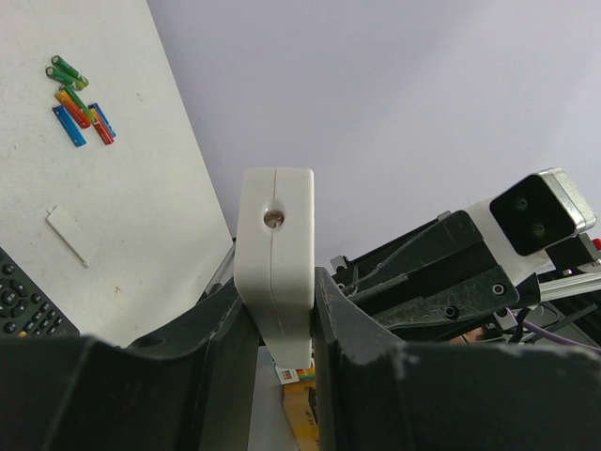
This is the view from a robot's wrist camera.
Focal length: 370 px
From where the picture was taken, the small white cover near (x=71, y=236) is about 34.9 cm away.
The distance from the camera to the spot at pixel (x=78, y=69) comes out to 42.6 cm.
The distance from the camera to the spot at pixel (x=75, y=375) comes out to 3.2 cm.
Measured point to point, the spot at pixel (x=183, y=201) and the spot at pixel (x=78, y=69) are 24.9 cm apart.
The range from the camera to the spot at pixel (x=490, y=275) is 20.9 cm.
The spot at pixel (x=38, y=200) has a depth from the camera of 32.3 cm.
The camera depth at the spot at pixel (x=183, y=201) is 62.2 cm.
Between the spot at pixel (x=534, y=256) and the spot at pixel (x=350, y=115), the lens is nearest to the spot at pixel (x=534, y=256).
